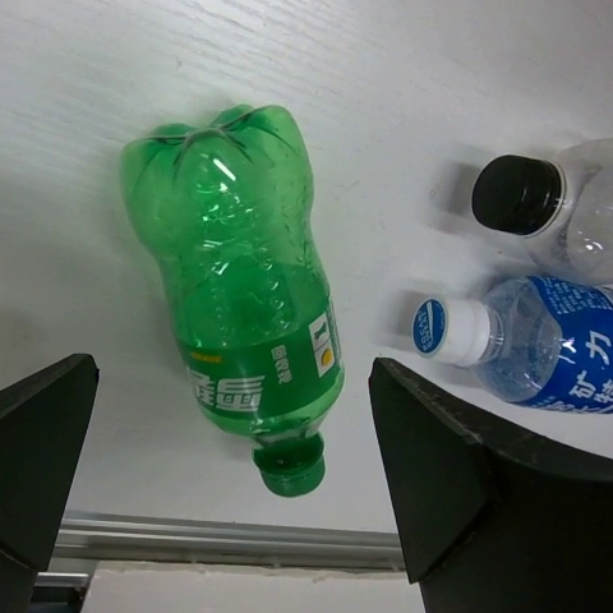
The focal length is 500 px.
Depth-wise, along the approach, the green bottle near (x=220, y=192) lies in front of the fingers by 4 cm.
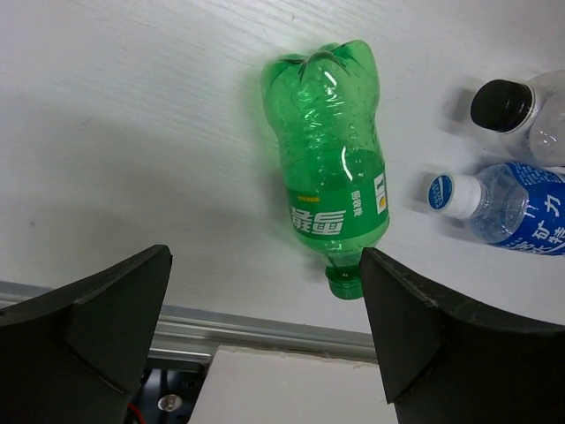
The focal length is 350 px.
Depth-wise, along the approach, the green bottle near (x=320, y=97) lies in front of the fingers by 7 cm.
